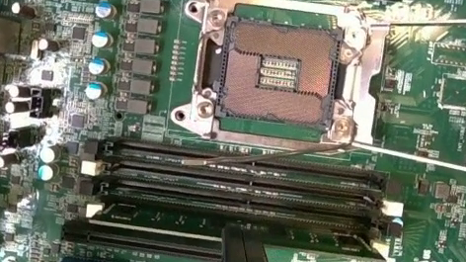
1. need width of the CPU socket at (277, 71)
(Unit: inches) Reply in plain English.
For the CPU socket at (277, 71), the width is 2 inches.
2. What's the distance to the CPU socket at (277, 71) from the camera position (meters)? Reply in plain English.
Relative to the camera, the CPU socket at (277, 71) sits at a depth of 0.20 meters.
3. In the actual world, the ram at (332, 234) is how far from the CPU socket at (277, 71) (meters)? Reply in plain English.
The segment joining the ram at (332, 234) and the CPU socket at (277, 71) has a length of 0.09 meters.
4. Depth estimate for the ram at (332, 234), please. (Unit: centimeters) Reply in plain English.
The range from the camera to the ram at (332, 234) is 20 centimeters.
